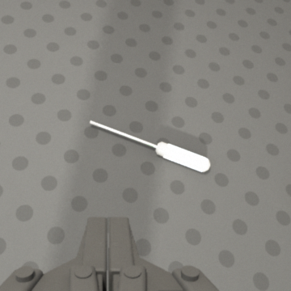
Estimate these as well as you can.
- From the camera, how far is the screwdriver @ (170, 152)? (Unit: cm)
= 32.4
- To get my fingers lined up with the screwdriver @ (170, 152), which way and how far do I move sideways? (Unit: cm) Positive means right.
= 6.5
